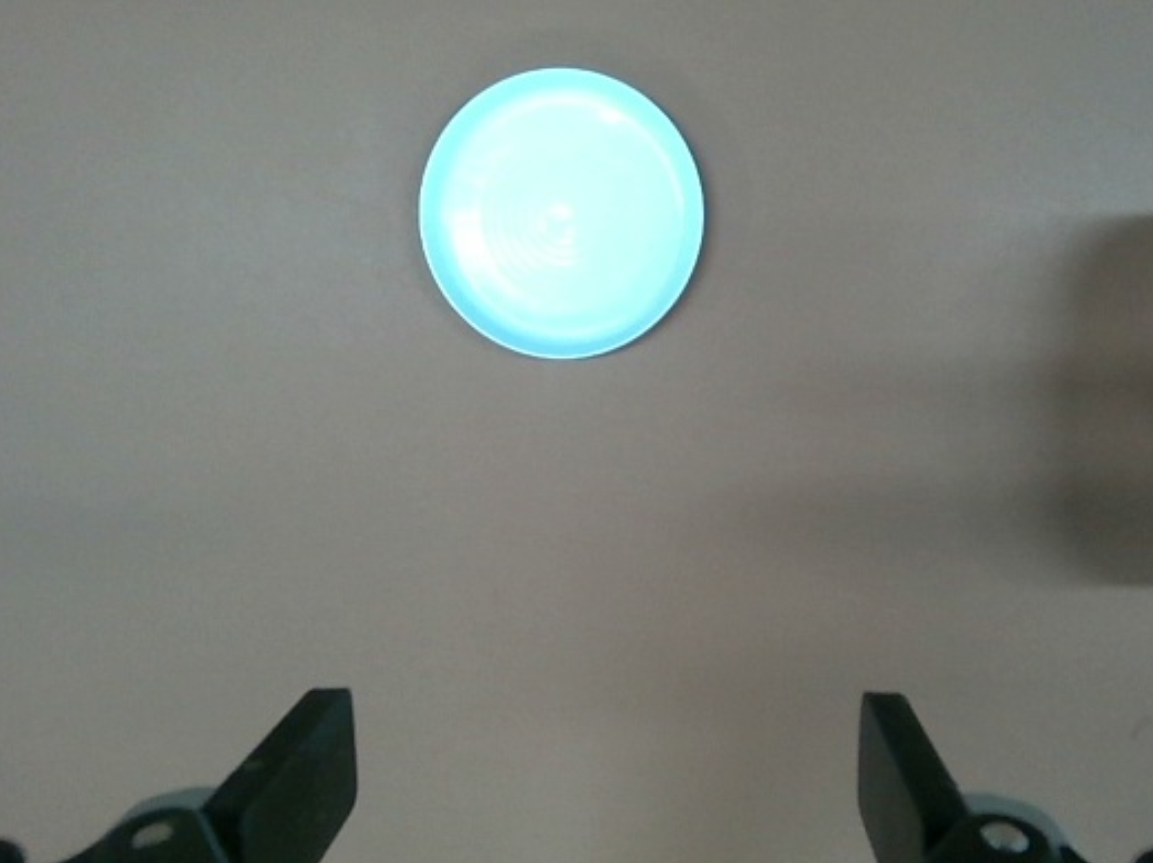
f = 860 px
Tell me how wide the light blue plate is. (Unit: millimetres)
186 mm
